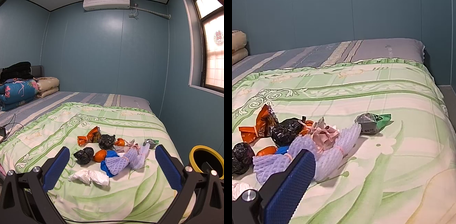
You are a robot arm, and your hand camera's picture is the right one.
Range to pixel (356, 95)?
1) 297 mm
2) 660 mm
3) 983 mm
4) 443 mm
2)
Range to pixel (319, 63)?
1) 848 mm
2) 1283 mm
2)
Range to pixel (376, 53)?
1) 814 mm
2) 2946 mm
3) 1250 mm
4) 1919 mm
3)
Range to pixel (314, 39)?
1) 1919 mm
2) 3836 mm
1)
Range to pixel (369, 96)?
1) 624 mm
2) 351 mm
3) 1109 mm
1)
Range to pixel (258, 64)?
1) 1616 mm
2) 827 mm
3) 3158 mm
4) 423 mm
1)
